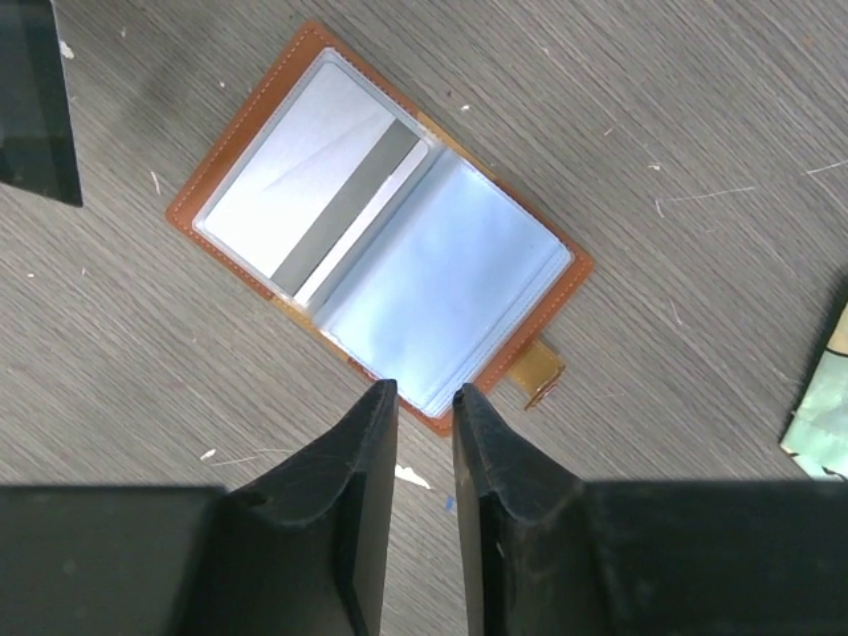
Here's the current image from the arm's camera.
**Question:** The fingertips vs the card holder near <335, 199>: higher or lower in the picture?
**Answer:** lower

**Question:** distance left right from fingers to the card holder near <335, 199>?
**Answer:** 0.037 m left

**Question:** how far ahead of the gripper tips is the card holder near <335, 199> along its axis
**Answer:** 0.111 m

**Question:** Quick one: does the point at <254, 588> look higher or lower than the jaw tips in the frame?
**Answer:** lower

